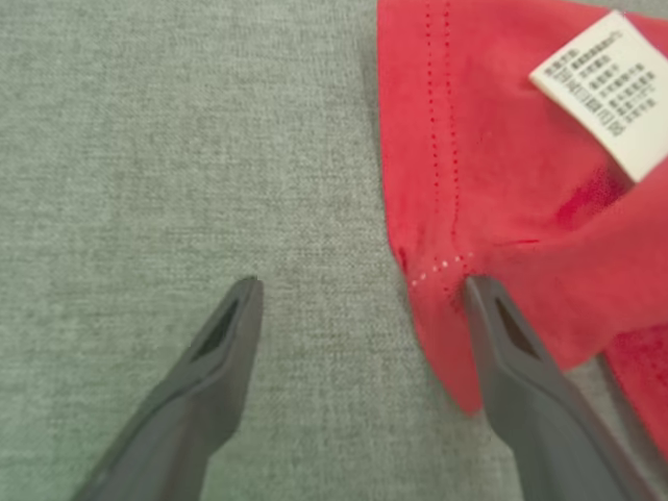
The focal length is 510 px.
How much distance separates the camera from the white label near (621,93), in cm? About 10.9 cm from the camera.
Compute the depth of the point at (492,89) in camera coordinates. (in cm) The camera is 12.2 cm from the point at (492,89).
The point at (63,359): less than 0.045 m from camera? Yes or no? No.
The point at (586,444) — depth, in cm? Close to 6.6 cm.
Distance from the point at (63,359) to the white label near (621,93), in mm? About 130 mm apart.
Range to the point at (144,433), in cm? Looks like 6.9 cm.
